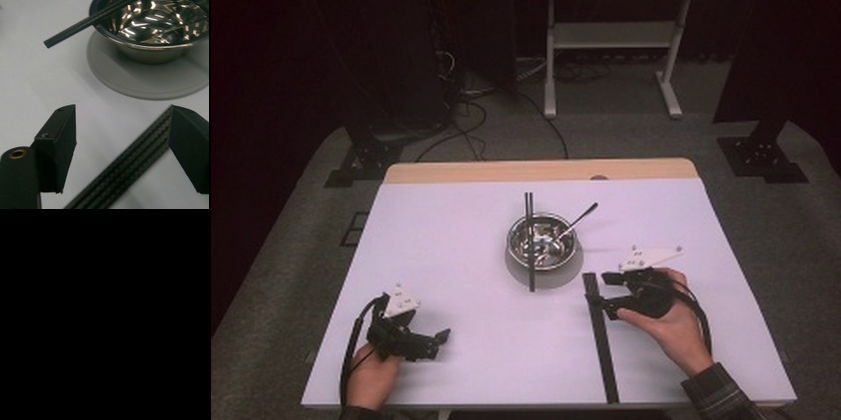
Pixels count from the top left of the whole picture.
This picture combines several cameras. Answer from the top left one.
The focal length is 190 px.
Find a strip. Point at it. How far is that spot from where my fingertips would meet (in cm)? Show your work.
Where the fingertips would meet: pixel (119, 115), depth ≈ 11.2 cm
Strip: pixel (124, 166), depth ≈ 15.3 cm
Forward = object depth − fingertip depth = 15.3 − 11.2 = 4.1 cm
Right of the fingertips ≈ 0.8 cm
Down from the fingertips ≈ 4.4 cm
Total distance = √(forward² + right² + down²) = √(4.1² + 0.8² + 4.4²) = 6.1 cm
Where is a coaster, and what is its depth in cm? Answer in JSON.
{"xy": [164, 73], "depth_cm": 20.2}
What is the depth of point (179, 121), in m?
0.090
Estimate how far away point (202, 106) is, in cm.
18.1
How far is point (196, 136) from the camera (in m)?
0.076
